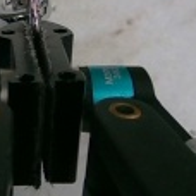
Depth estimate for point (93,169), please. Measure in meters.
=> 0.082 m
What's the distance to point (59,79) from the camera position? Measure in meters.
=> 0.086 m
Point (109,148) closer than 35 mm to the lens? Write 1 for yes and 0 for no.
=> 0
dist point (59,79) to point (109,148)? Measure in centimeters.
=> 2.1 cm
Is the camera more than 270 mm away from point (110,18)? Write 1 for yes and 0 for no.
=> 0
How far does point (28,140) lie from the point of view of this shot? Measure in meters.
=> 0.090 m
